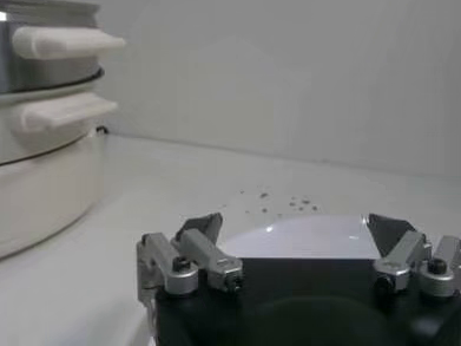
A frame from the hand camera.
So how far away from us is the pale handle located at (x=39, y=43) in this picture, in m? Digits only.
0.292
